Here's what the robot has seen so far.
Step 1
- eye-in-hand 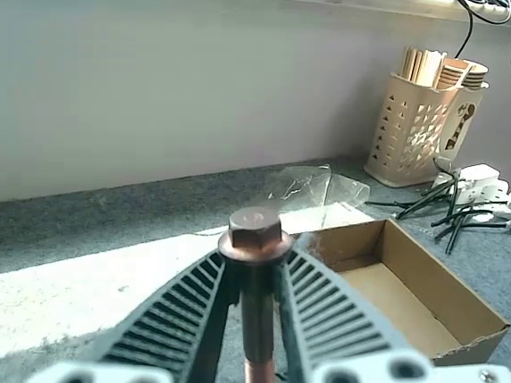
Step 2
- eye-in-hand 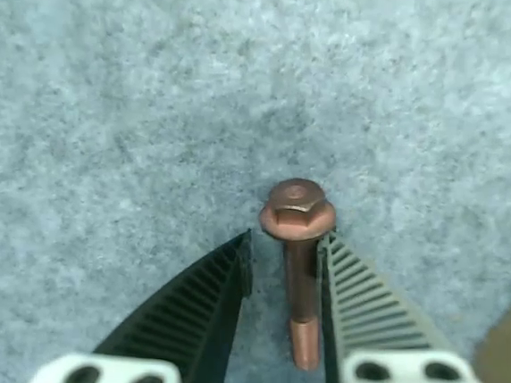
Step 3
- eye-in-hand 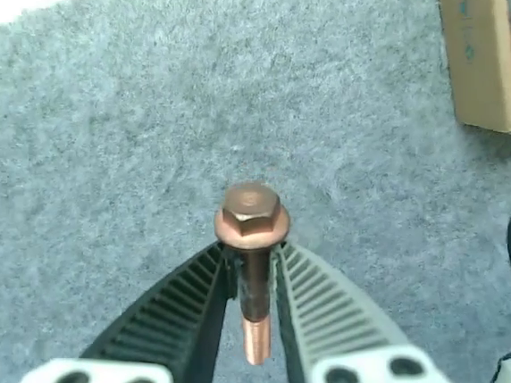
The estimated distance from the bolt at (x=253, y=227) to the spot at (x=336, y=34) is 153 mm.
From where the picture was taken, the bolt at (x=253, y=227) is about 108 mm away.
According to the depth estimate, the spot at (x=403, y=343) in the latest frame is 79 mm from the camera.
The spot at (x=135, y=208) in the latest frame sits 245 mm from the camera.
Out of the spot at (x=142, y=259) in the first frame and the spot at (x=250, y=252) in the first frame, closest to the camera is the spot at (x=250, y=252) in the first frame.
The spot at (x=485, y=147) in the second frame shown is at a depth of 104 mm.
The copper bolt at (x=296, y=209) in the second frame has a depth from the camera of 101 mm.
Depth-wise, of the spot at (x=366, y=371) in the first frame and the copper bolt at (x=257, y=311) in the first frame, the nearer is the spot at (x=366, y=371) in the first frame.
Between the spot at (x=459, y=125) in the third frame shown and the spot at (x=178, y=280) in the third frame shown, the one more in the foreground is the spot at (x=178, y=280) in the third frame shown.
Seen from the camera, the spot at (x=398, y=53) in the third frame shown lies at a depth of 219 mm.
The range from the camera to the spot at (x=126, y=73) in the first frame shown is 445 mm.
